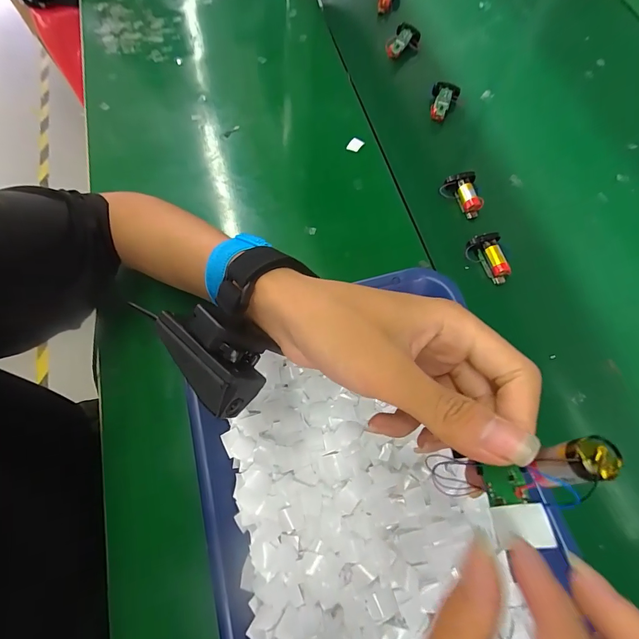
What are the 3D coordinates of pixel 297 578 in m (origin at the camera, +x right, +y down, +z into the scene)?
(-0.016, 0.190, 0.273)

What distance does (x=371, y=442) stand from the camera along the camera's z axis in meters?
0.310

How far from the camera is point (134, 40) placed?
525mm

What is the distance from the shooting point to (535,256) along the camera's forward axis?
412 mm

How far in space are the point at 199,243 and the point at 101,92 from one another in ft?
1.224

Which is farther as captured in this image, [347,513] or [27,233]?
[347,513]

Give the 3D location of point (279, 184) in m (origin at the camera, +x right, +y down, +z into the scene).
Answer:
(-0.046, -0.157, 0.433)

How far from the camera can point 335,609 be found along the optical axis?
0.879ft

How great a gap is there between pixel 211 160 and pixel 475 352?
0.393 metres

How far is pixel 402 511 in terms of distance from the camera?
0.933ft

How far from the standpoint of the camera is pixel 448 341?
17.5 centimetres

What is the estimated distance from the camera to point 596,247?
0.400m

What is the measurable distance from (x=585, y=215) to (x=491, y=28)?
0.325 m

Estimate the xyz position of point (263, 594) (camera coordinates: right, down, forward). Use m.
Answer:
(-0.039, 0.195, 0.264)

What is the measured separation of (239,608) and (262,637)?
0.026 m

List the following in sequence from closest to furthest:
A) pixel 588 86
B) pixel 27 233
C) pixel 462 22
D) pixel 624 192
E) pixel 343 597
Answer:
pixel 27 233, pixel 343 597, pixel 624 192, pixel 588 86, pixel 462 22

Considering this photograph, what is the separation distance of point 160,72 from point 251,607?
0.615 metres

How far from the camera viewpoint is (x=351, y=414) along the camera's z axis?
317 mm

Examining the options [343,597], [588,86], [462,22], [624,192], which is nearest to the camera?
[343,597]

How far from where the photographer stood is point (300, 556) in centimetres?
27.8

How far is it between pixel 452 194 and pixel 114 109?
1.413 feet

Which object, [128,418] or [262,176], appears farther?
[262,176]

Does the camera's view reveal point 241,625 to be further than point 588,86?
No
